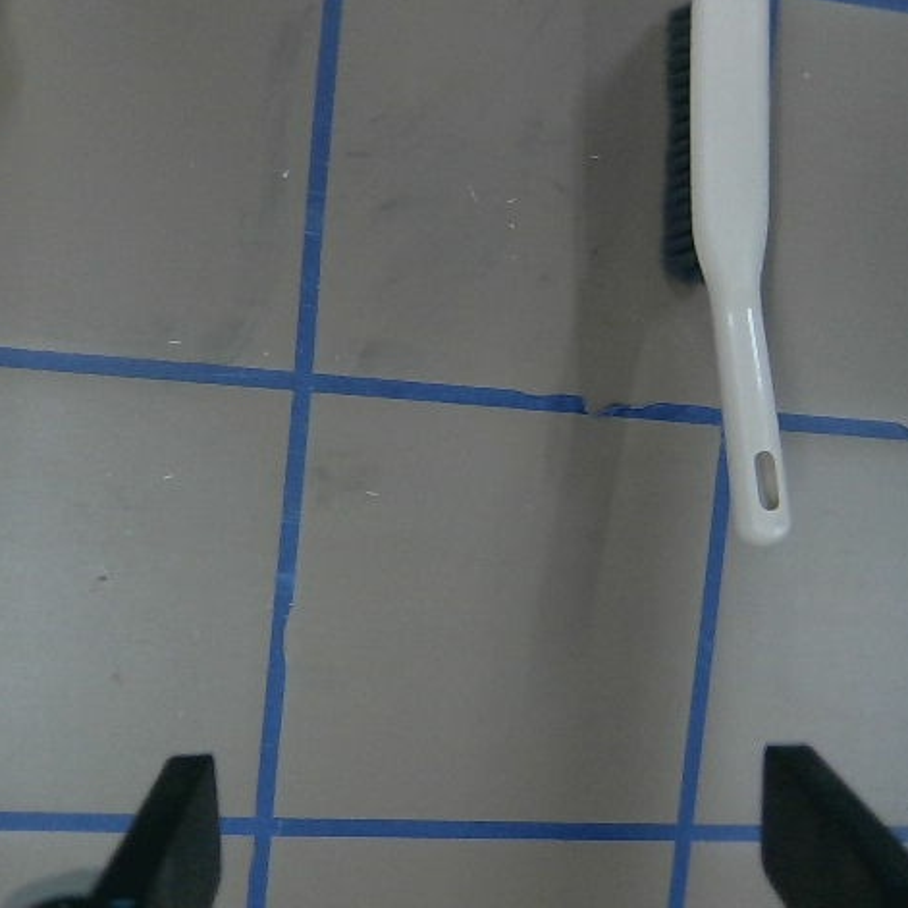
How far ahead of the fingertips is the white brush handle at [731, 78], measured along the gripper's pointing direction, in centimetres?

29.6 centimetres

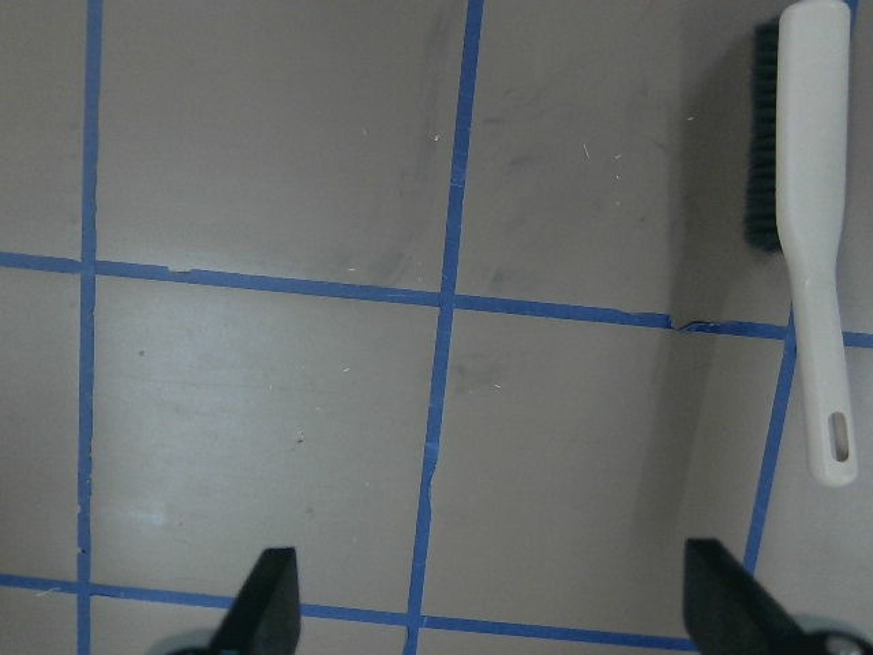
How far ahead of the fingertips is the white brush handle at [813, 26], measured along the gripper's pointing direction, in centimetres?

21.2 centimetres

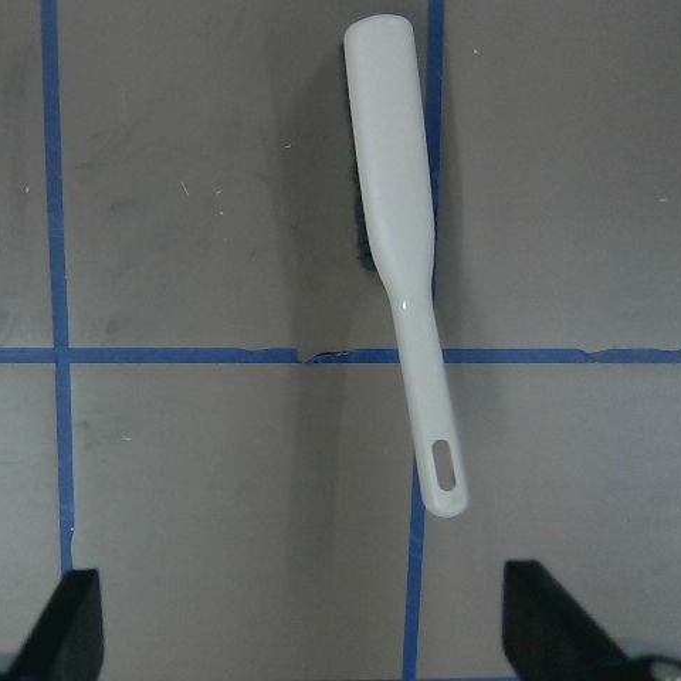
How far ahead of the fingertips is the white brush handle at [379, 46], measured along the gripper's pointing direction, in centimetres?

21.5 centimetres

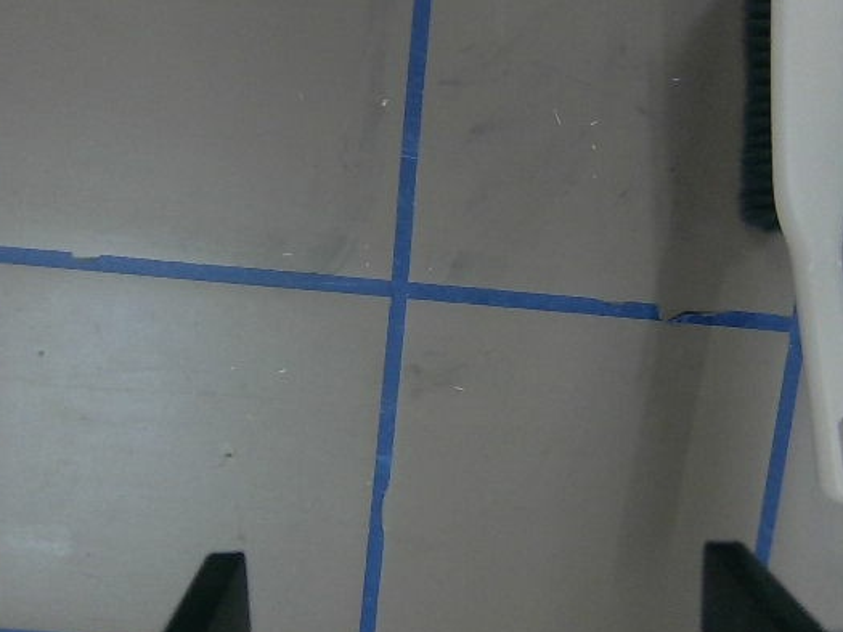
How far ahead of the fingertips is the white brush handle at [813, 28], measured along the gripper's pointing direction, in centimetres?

22.5 centimetres

